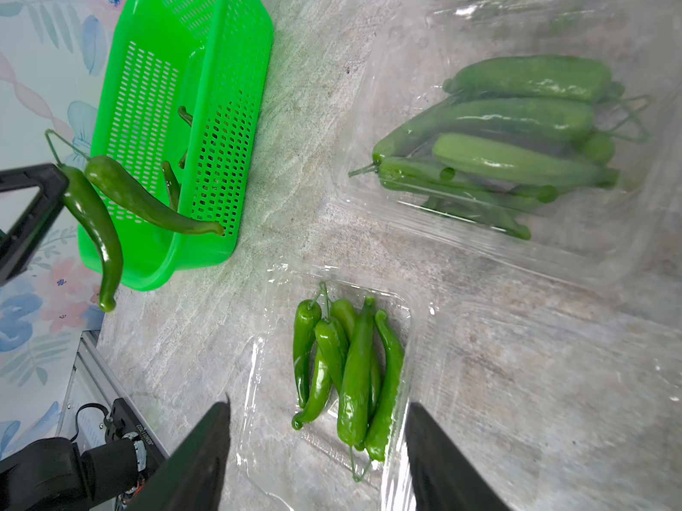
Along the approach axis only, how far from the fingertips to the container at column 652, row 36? 15.1 centimetres.
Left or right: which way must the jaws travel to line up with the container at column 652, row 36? Right.
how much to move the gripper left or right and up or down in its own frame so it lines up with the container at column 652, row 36 Right 19.8 centimetres, up 11.9 centimetres.
